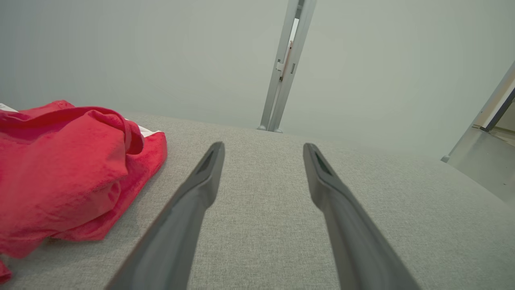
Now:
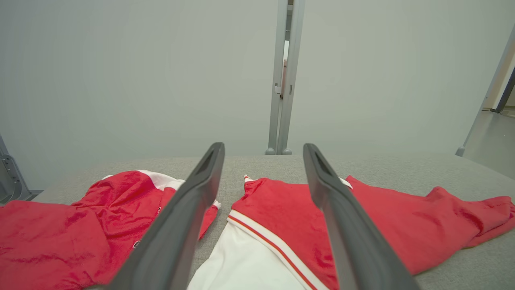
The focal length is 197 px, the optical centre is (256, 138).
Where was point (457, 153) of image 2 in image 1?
[442, 159]
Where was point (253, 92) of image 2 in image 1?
[254, 64]
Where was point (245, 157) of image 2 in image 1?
[235, 127]
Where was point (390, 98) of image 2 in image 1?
[389, 95]
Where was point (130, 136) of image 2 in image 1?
[119, 90]
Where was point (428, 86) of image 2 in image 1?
[429, 90]
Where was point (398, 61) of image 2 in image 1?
[406, 59]
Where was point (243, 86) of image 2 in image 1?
[245, 56]
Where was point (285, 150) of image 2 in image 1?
[276, 129]
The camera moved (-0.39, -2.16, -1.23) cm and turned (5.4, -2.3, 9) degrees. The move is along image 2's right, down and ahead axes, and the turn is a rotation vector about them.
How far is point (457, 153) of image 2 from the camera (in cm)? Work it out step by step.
In image 1: (442, 159)
Lens distortion: too large to triangulate
Depth ≈ 96.3 cm
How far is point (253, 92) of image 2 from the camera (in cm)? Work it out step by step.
In image 1: (254, 64)
Lens distortion: small
Corrected for the turn = (254, 64) rotated by (-5.4, 2.3, -9) degrees = (252, 85)
Shift in y = 85 − 92 = -7 px, too small to triangulate
Depth ≈ 72.7 cm
